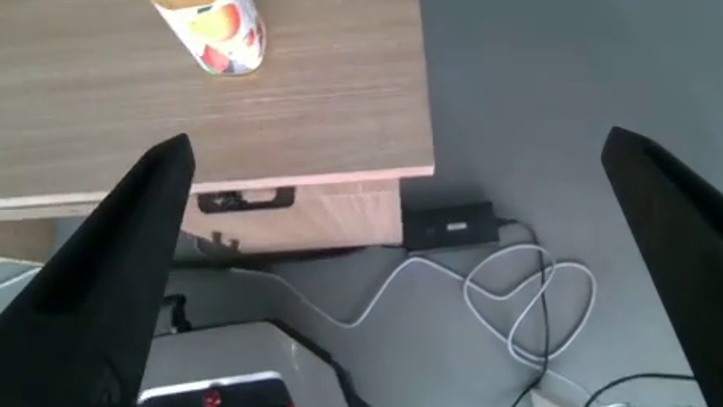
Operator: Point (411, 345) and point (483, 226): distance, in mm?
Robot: around 293 millimeters
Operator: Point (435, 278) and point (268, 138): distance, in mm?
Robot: around 759 millimeters
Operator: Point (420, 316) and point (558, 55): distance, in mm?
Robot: around 695 millimeters
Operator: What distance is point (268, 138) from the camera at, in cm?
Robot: around 46.9 centimeters
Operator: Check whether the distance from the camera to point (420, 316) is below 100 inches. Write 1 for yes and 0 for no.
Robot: 1
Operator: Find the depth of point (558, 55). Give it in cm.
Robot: around 124.6 centimeters
